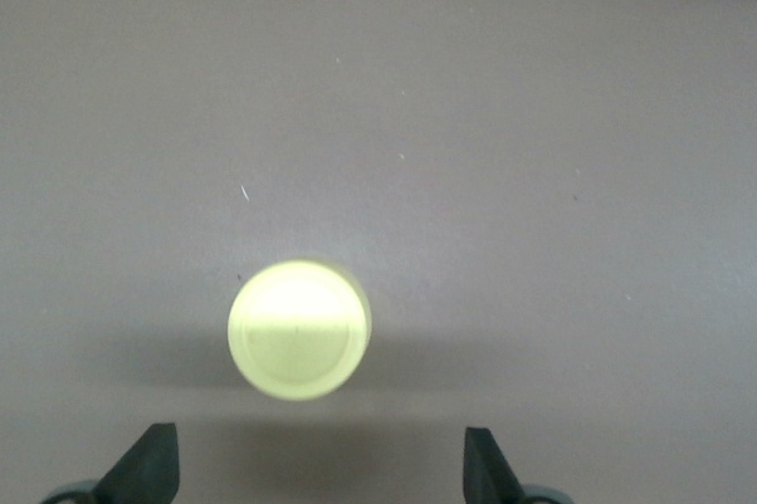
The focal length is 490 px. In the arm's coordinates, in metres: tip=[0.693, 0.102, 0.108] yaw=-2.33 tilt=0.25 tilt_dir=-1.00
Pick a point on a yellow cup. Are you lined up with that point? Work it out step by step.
Yellow cup: pixel (299, 317)
Going straight down, the gripper lands at: (325, 392)
Error right in the picture ≈ -0.010 m
Error up in the picture ≈ 0.041 m
Picture right, in the arm's axes = (cos(yaw), sin(yaw)) = (cos(-2.33), sin(-2.33)) = (-0.688, -0.725)
Picture up, in the arm's axes = (-sin(yaw), cos(yaw)) = (0.725, -0.688)
Move = error right · picture right + error up · picture up = -0.010 · (-0.688, -0.725) + 0.041 · (0.725, -0.688) = (0.037, -0.021) m
Goal = tip + move = (0.693, 0.102) + (0.037, -0.021) = (0.730, 0.081) m
Distance to move = √(0.037² + (-0.021)²) = 0.043 m
Lined up (within 0.02 m)? 0.043 ≥ 0.02, so no
